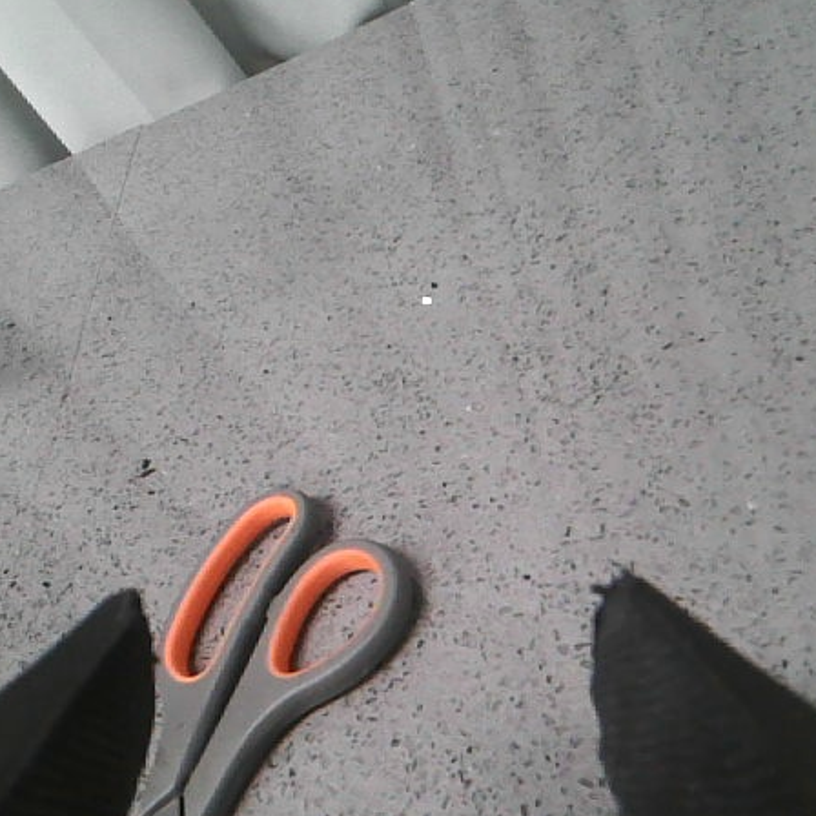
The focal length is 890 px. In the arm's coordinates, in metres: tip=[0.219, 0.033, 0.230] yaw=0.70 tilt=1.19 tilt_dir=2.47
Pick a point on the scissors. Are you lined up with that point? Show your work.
Scissors: at (230, 711)
Spot straight below the gripper: below the picture
Offset right in the picture ≈ -0.099 m
Offset up in the picture ≈ 0.059 m
Picture right, in the arm's axes = (cos(yaw), sin(yaw)) = (cos(0.70), sin(0.70)) = (0.765, 0.644)
Picture up, in the arm's axes = (-sin(yaw), cos(yaw)) = (-0.644, 0.765)
Move = offset right × picture right + offset up × picture up = -0.099 × (0.765, 0.644) + 0.059 × (-0.644, 0.765) = (-0.114, -0.019) m
Goal = tip + move = (0.219, 0.033) + (-0.114, -0.019) = (0.105, 0.014) m
Length of the move = √((-0.114)² + (-0.019)²) = 0.116 m
Lined up (within 0.02 m)? 0.116 ≥ 0.02, so no
